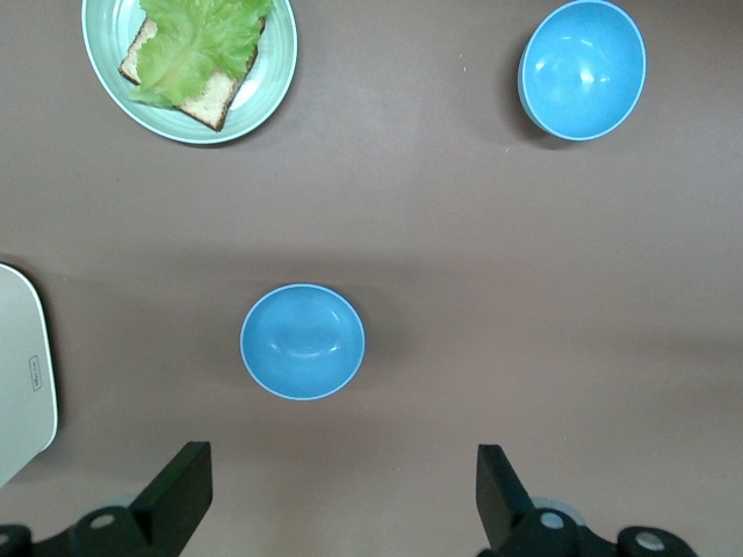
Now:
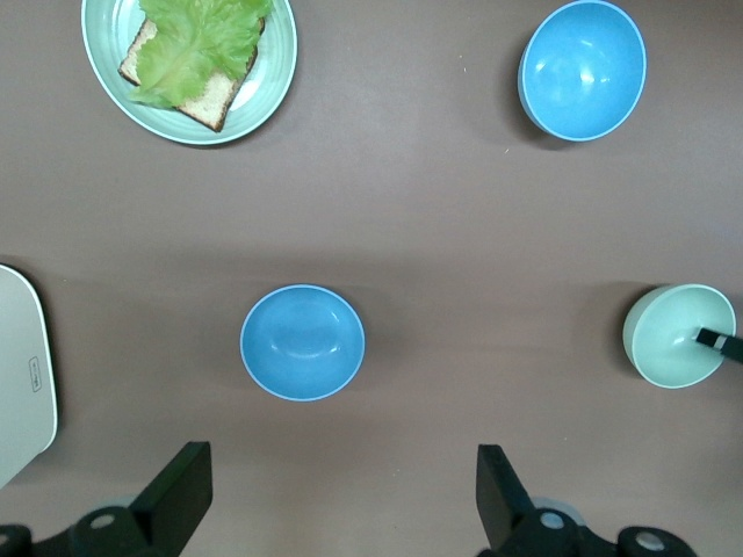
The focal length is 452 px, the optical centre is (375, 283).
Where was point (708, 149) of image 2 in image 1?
[708, 148]
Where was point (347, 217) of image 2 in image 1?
[347, 216]
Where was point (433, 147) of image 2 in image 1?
[433, 147]
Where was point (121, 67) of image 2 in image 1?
[121, 66]
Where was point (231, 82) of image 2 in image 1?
[231, 82]
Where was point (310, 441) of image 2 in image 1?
[310, 441]
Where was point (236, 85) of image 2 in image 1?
[236, 84]
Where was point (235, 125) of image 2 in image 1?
[235, 125]
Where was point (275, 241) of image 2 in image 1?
[275, 241]
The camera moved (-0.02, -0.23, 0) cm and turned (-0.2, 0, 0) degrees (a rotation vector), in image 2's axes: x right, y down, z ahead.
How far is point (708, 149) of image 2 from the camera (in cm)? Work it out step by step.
Match in image 1: (708, 148)
Lens distortion: small
Without the rotation = (708, 148) rotated by (0.2, 0, 0) degrees = (708, 146)
Disparity in y = 146 - 149 = -3 px, too small to triangulate
Depth ≈ 53.9 cm
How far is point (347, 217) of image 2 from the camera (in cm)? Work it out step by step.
Match in image 1: (347, 216)
Lens distortion: small
Without the rotation = (347, 216) rotated by (0.2, 0, 0) degrees = (347, 214)
Disparity in y = 214 - 217 = -3 px, too small to triangulate
Depth ≈ 51.2 cm
